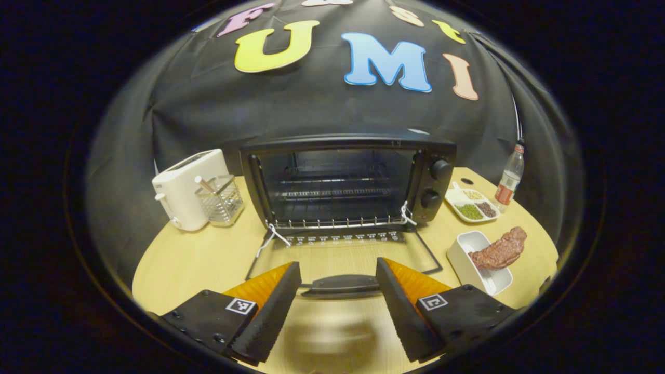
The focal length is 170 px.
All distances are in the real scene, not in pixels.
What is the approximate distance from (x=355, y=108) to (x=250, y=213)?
491mm

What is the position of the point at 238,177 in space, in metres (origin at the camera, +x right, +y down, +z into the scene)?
(-0.384, -0.062, 0.590)

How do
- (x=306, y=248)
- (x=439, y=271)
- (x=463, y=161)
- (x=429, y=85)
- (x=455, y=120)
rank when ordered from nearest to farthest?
1. (x=439, y=271)
2. (x=306, y=248)
3. (x=429, y=85)
4. (x=455, y=120)
5. (x=463, y=161)

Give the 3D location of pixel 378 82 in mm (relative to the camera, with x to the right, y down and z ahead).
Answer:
(155, -428, 447)

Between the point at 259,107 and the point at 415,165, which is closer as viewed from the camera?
the point at 415,165

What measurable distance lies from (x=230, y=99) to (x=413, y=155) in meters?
0.621

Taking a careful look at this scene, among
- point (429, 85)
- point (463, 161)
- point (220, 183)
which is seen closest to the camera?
point (220, 183)

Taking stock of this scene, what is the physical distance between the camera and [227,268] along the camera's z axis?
22.3cm

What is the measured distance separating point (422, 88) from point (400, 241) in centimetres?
61.3

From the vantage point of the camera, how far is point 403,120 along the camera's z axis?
520mm

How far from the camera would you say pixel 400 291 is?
0.265 feet

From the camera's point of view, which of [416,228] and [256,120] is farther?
[256,120]

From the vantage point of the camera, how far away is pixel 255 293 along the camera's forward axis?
0.078 metres

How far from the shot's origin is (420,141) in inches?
8.53

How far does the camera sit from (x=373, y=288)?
192 millimetres

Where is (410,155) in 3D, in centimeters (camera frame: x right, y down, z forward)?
(12.1, -6.4, 23.7)

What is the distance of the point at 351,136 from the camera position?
0.218 m

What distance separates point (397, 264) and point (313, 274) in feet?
0.496

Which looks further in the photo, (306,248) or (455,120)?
(455,120)

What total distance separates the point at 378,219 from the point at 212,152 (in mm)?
462

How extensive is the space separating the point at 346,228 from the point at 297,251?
0.107 metres

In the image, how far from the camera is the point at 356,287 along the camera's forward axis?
0.195m

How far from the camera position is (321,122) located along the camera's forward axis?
20.21 inches
